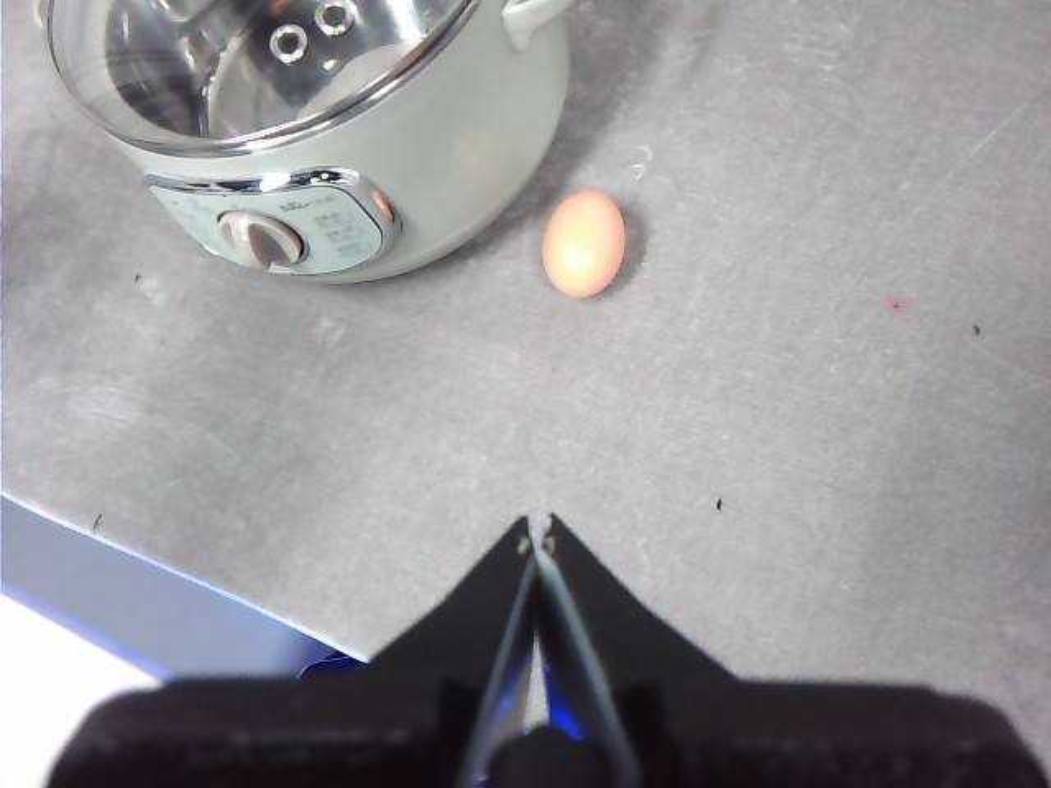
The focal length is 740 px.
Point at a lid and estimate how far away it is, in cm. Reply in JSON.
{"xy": [188, 77], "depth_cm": 43.7}
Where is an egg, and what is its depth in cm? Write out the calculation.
Location: (585, 238)
Edges: (583, 191), (583, 297)
Apparent size = 297 - 191 = 106 px
Actual size ~ 5.6 cm
Depth = focal length * actual size / apparent size = 740 * 5.6 / 106 = 39.1 cm
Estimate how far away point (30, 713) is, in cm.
39.9
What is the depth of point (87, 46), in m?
0.375
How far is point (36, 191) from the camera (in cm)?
52.3
